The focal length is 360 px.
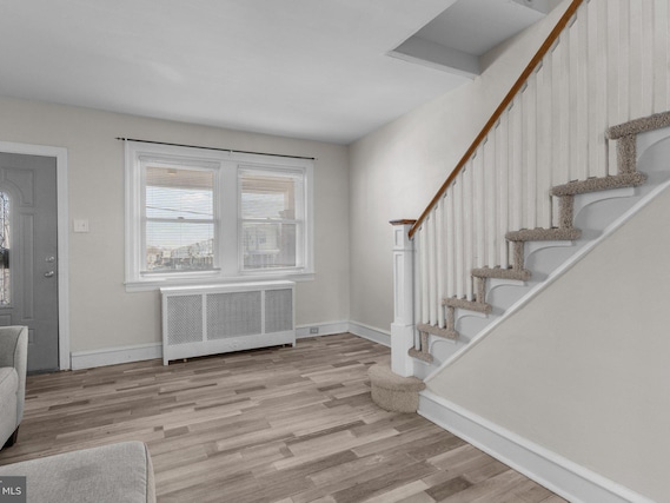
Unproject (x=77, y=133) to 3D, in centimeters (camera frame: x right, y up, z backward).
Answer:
(-254, 116, -343)

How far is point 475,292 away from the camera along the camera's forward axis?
7.31ft

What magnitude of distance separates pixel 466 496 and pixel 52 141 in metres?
4.32

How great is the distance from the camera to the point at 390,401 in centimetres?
256

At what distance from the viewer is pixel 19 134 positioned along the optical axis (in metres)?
3.21

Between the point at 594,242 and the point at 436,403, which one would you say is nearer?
the point at 594,242

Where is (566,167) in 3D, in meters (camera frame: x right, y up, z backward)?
(1.13, 0.41, -1.79)

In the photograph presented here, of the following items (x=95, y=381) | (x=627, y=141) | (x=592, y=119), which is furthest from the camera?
(x=95, y=381)

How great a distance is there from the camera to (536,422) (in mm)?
1901

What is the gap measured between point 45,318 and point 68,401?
1046mm

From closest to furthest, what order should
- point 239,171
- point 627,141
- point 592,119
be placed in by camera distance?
point 627,141
point 592,119
point 239,171

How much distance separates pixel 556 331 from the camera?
183 cm

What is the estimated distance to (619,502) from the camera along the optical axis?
1.57 m

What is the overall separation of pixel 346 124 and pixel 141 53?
7.25ft

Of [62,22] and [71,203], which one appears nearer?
[62,22]

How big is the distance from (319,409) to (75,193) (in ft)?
10.2

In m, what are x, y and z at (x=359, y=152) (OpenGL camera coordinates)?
(0.32, 1.29, -4.70)

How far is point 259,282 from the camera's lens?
14.1 feet

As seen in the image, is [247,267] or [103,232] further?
[247,267]

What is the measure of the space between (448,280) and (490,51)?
197 centimetres

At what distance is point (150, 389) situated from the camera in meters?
2.96

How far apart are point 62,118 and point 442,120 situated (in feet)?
12.0

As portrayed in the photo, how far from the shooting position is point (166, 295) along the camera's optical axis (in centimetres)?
357
